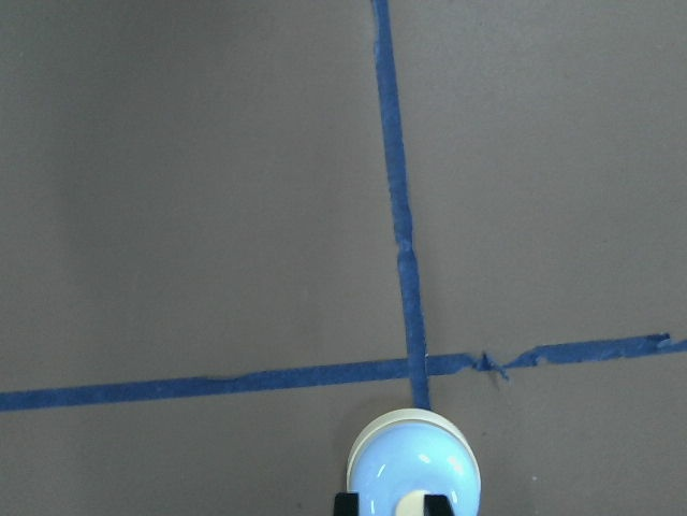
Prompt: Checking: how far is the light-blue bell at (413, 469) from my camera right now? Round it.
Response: The z-distance from the camera to the light-blue bell at (413, 469) is 22 centimetres.

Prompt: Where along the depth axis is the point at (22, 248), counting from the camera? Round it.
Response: The range from the camera to the point at (22, 248) is 26 centimetres.

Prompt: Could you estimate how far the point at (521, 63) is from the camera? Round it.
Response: The point at (521, 63) appears at a camera distance of 25 centimetres.

